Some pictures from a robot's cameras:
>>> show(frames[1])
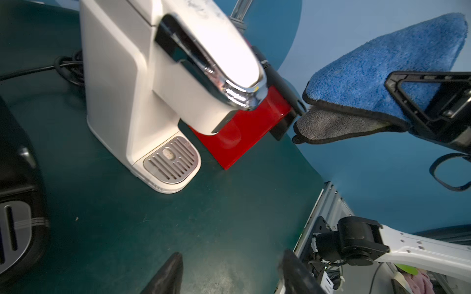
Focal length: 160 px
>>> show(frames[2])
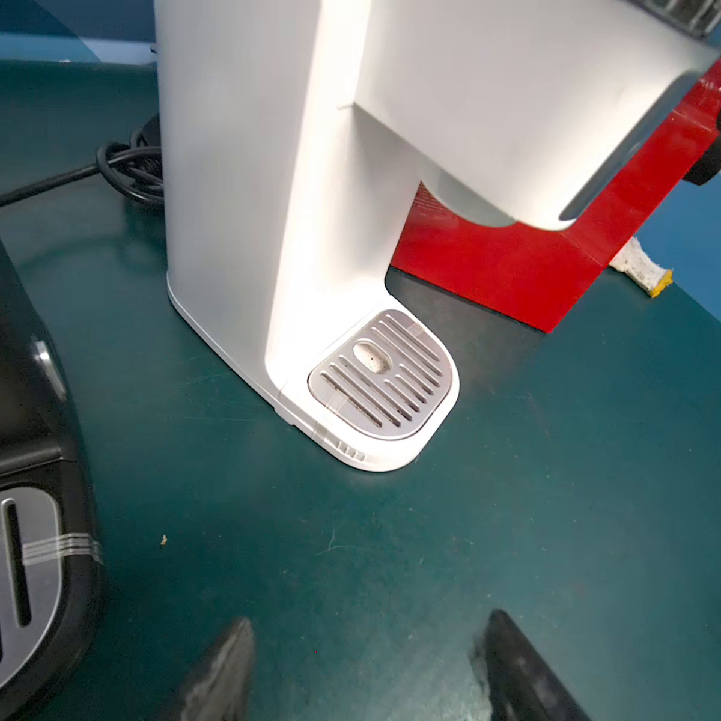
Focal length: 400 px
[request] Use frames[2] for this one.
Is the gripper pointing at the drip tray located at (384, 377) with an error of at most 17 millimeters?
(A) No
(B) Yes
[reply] (A) No
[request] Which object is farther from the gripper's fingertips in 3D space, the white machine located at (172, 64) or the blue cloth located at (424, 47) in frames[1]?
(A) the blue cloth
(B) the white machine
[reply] (A) the blue cloth
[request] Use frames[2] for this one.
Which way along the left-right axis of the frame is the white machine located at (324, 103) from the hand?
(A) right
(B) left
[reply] (B) left
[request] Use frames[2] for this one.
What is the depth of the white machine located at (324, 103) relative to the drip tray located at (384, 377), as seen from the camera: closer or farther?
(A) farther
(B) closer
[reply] (B) closer
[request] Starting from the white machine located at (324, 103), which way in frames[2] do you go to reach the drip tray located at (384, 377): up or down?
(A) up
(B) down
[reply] (B) down
